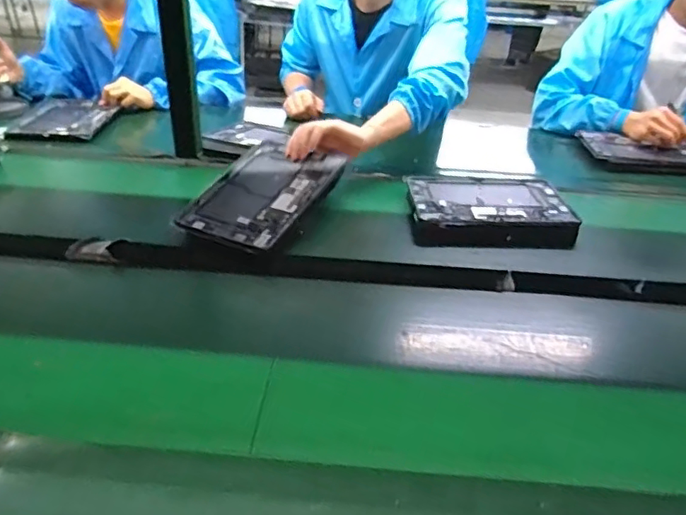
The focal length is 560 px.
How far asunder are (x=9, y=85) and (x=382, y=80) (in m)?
0.84

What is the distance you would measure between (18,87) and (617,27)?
1.37 meters

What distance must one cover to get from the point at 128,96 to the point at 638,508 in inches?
48.38

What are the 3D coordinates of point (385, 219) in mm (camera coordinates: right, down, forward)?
(70, -63, 933)

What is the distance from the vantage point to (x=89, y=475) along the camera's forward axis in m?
0.47

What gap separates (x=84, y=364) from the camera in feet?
1.96

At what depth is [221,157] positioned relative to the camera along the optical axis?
1.06 m

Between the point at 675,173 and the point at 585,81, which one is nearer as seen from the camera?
the point at 675,173

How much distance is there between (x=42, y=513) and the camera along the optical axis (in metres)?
0.45

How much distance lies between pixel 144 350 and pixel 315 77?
1.05 meters

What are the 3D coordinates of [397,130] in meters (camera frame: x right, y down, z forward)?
(0.095, -0.224, 0.982)

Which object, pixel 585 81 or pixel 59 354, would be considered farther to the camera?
pixel 585 81

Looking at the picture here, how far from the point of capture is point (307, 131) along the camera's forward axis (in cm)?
91.3

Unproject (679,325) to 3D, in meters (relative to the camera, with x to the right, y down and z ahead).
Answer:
(0.418, 0.085, 0.692)

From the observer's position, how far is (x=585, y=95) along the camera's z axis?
1271 mm

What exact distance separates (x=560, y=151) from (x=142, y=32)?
1.03m

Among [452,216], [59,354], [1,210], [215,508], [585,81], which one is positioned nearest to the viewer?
[215,508]

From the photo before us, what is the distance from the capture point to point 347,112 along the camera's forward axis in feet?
4.50

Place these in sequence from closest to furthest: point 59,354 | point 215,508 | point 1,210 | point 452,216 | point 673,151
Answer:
point 215,508
point 59,354
point 452,216
point 1,210
point 673,151

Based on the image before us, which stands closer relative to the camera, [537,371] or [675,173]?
[537,371]

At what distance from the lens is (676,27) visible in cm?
123.9

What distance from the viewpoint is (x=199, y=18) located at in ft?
4.43

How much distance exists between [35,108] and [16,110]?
40mm
